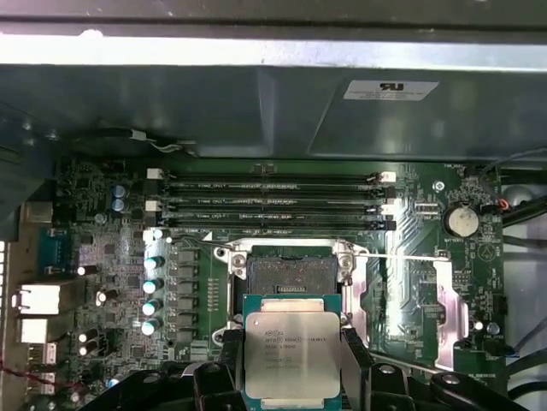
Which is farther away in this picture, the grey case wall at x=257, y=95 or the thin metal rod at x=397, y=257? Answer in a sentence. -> The thin metal rod, it's more distant.
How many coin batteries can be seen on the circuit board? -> There is one coin battery on the board.
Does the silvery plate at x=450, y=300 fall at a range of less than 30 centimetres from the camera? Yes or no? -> yes
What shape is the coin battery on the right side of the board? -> It is round, like a flat disc.
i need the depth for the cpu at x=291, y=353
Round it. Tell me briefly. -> Approximately 15 centimetres.
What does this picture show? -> A black gripper holds a processor with a silver metal top over the open socket of a green motherboard inside a metal computer case.
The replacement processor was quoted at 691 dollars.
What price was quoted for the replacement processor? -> 691 dollars
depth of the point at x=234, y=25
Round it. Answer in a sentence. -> I'd say 8 centimetres.
